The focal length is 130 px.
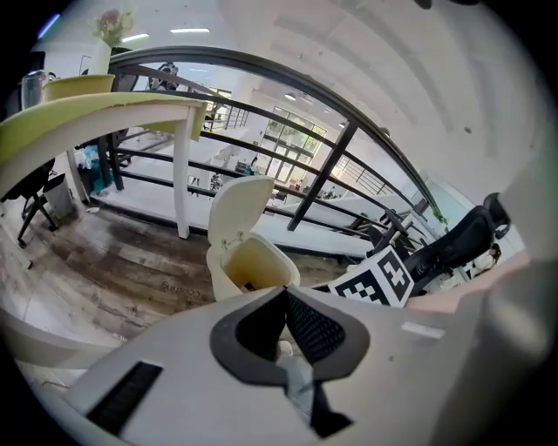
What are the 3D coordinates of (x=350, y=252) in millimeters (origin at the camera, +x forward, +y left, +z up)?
(1164, -676, -294)

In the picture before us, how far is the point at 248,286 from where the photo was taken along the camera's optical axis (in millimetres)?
640

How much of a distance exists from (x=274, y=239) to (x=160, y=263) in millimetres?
724

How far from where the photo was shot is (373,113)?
357.0cm

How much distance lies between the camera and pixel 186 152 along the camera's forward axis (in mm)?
446

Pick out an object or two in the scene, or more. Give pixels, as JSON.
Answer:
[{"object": "bin", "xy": [228, 278]}]

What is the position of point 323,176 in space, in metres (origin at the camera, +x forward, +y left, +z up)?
(0.751, -0.256, 0.276)

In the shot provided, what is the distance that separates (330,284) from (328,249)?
3.252 ft

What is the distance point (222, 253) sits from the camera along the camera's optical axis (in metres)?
0.381

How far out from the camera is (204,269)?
65.4 centimetres

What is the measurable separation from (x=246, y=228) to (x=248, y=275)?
335 millimetres

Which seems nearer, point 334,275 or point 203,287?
point 203,287

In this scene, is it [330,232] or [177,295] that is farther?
[330,232]

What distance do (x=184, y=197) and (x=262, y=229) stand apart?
551 millimetres

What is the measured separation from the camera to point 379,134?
567mm

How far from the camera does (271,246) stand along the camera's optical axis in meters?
0.460

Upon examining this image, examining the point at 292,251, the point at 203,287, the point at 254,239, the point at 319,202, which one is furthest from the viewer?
the point at 292,251

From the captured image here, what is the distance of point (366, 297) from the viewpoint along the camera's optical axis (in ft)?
0.391
